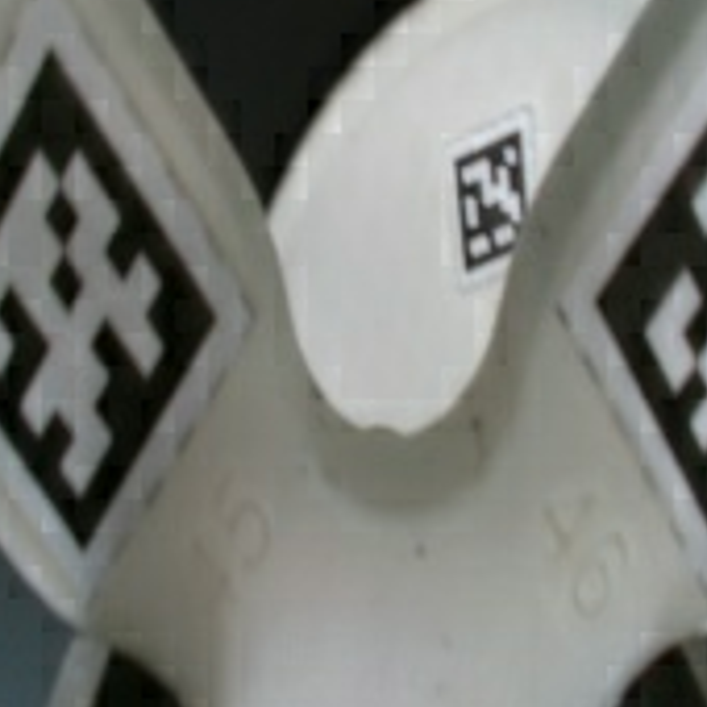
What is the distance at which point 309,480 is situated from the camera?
69 mm

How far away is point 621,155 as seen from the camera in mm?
63

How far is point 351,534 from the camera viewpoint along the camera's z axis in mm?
71

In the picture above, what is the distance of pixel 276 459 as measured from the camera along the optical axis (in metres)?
0.069

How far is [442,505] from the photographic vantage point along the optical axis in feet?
0.230

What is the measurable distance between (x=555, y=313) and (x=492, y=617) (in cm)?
2.1

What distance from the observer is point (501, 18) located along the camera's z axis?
0.183 m

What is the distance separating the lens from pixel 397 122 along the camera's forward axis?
18.5cm

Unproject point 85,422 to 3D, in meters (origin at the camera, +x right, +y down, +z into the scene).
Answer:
(-0.027, 0.004, 0.065)

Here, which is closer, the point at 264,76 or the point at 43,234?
the point at 43,234

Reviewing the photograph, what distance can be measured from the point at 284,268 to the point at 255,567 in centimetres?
12.0

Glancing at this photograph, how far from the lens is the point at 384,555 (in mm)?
71

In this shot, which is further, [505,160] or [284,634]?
[505,160]

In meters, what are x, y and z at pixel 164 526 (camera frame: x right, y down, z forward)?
(-0.020, 0.010, 0.069)

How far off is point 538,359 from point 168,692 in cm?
4.5

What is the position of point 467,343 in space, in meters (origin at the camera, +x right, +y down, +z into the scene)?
(0.034, -0.002, 0.198)

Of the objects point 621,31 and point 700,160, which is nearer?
point 700,160

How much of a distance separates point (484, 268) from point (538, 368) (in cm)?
13.1

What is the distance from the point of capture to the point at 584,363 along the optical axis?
66 millimetres

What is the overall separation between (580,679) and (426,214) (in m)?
0.124

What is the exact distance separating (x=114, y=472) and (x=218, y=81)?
0.413 feet
